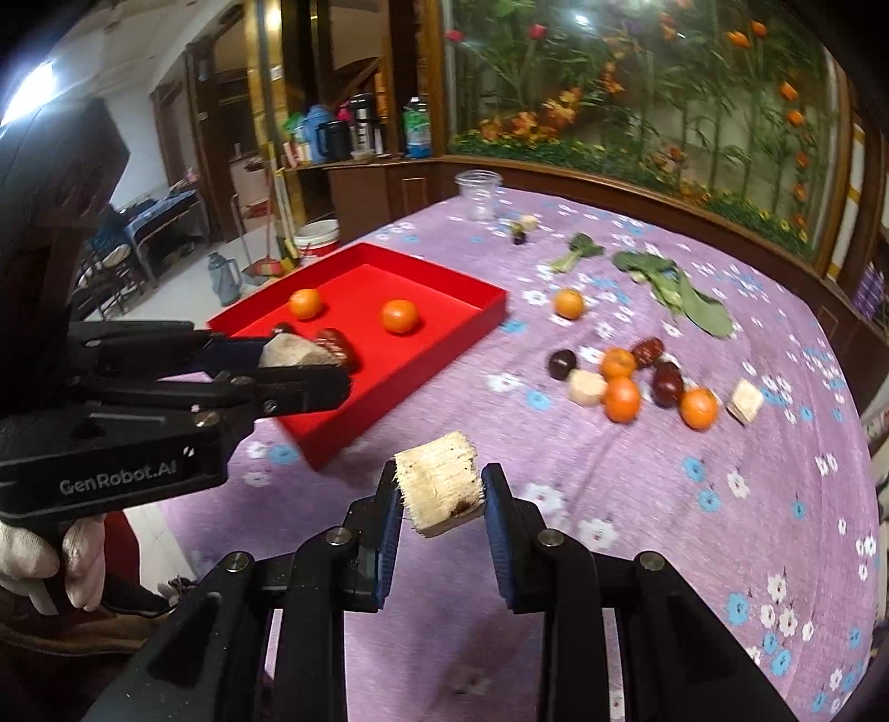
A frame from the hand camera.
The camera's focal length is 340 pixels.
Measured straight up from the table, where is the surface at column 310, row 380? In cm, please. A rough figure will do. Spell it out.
twelve centimetres

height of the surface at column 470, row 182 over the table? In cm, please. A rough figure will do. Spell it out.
seven centimetres

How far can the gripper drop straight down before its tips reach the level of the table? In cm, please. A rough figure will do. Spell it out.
eight centimetres

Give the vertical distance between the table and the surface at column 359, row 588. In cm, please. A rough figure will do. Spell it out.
twelve centimetres

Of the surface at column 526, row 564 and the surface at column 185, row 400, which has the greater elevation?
the surface at column 185, row 400

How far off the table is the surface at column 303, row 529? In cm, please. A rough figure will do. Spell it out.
zero centimetres

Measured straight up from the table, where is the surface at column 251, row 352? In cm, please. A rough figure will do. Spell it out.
eleven centimetres

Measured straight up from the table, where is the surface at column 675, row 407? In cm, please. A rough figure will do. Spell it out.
zero centimetres

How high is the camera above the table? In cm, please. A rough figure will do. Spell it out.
twenty centimetres

